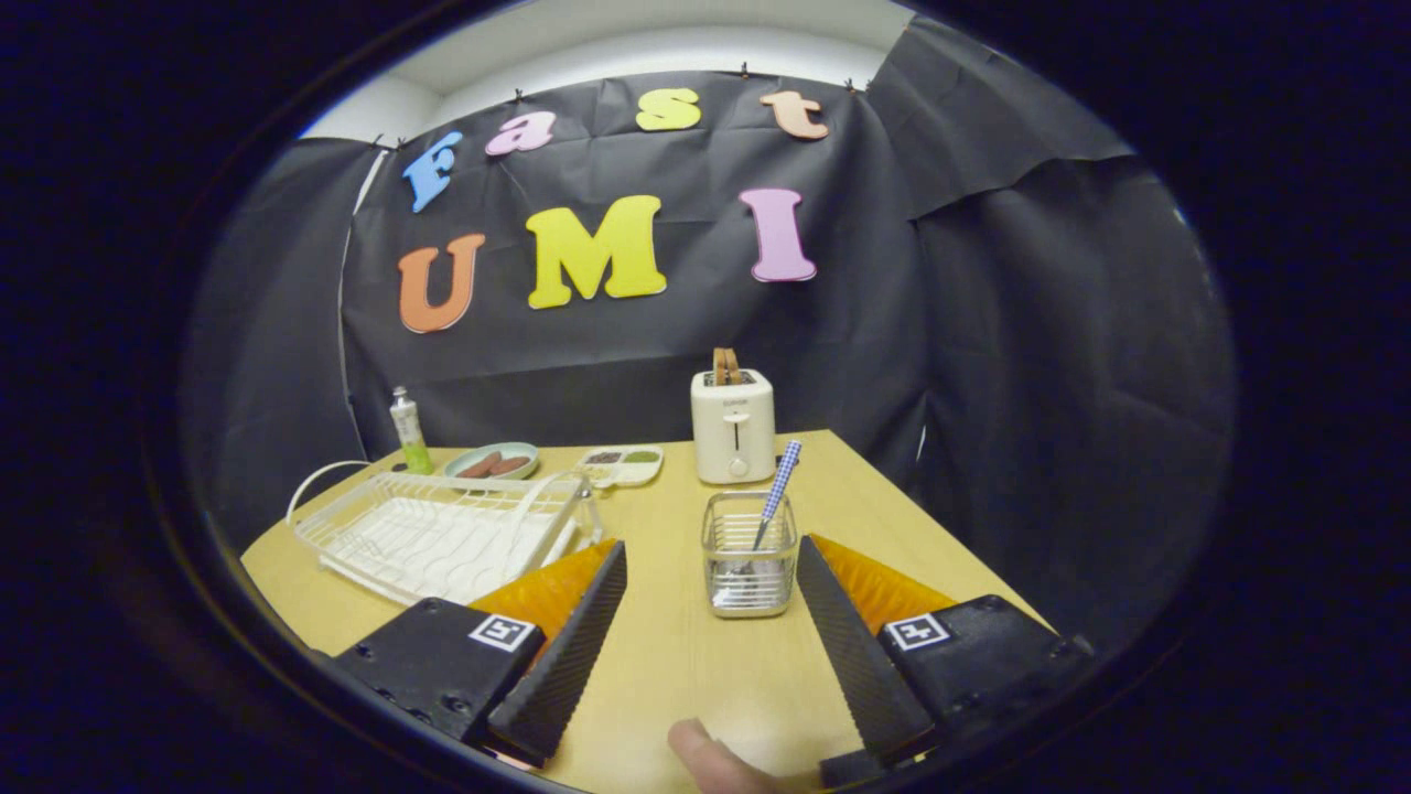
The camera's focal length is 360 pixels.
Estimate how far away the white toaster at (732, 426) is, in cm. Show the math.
True span ≈ 11.7 cm
Endpoints: (694, 429), (774, 424)
Span in pixels = √((774 − 694)² + (429 − 424)²) = 80 px
Depth = focal length × true span ÷ span in pixels = 360 × 11.7 ÷ 80 = 52.6 cm
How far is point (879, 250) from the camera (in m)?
0.784
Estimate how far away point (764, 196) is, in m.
0.732
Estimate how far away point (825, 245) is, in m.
0.777
